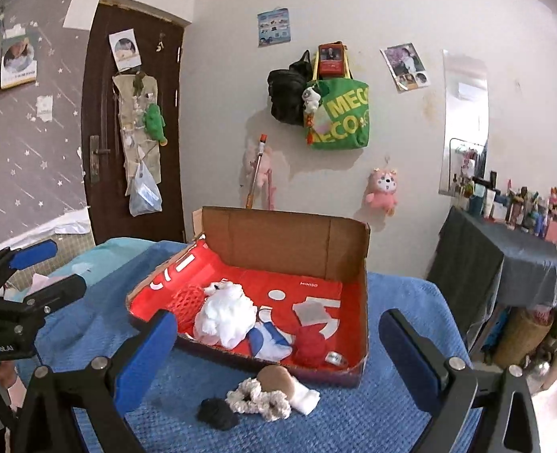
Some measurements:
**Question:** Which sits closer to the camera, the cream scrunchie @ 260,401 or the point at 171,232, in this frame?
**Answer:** The cream scrunchie @ 260,401 is nearer the lens.

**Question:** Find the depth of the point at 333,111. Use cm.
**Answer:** 110.0 centimetres, roughly.

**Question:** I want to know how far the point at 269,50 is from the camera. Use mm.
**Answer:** Looks like 1238 millimetres.

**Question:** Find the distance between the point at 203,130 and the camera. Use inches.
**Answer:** About 61.4 inches.

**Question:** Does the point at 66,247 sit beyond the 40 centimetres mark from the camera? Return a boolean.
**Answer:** True

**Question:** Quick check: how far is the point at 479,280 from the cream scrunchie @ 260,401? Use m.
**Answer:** It comes to 0.935 metres.

